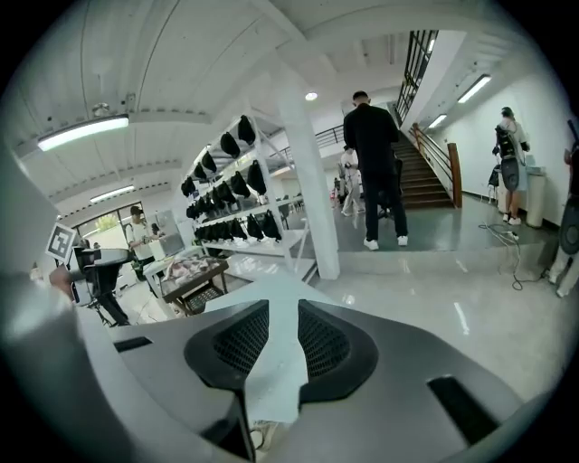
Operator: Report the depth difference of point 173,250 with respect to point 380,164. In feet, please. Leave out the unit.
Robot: 1.5
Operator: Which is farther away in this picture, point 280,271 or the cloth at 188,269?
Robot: point 280,271
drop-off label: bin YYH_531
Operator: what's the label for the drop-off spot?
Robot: the drop-off label is bin YYH_531.
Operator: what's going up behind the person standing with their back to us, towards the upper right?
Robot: it's a staircase with brown steps and a railing.
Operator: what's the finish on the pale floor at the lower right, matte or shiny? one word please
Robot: shiny
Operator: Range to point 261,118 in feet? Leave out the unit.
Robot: 3.4
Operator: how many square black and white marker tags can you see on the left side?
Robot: just one
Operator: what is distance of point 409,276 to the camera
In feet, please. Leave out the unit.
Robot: 3.8
